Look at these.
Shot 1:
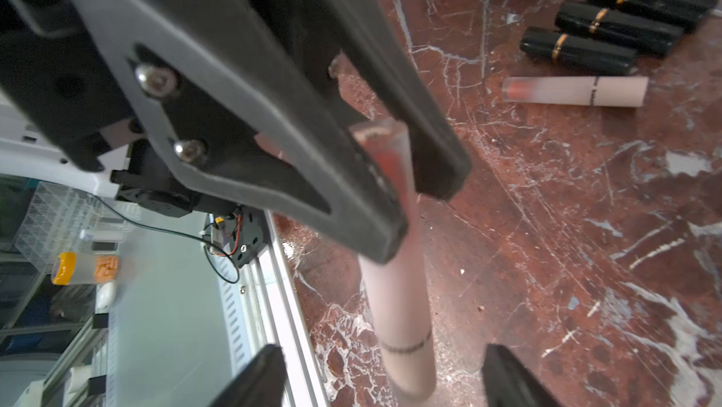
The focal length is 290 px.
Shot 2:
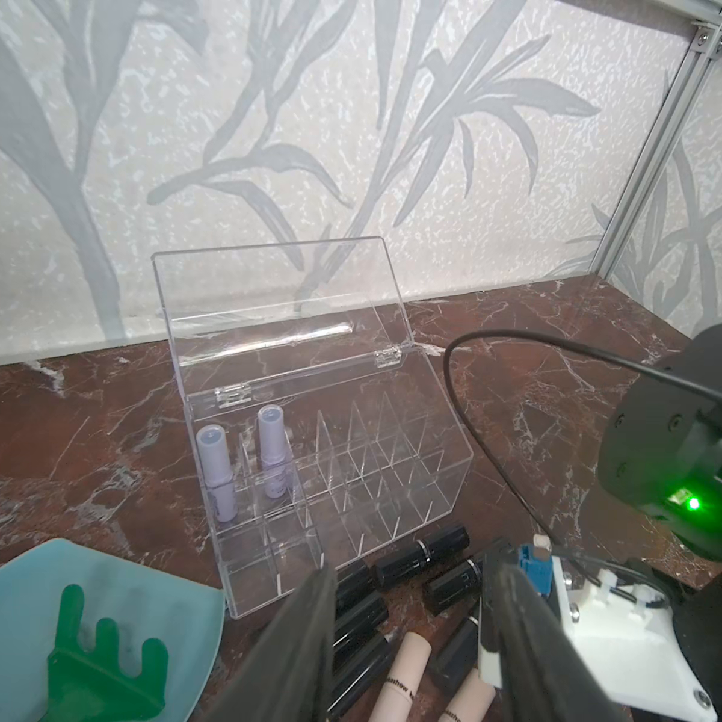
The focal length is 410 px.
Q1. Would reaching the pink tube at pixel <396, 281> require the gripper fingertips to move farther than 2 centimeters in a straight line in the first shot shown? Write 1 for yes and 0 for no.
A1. 1

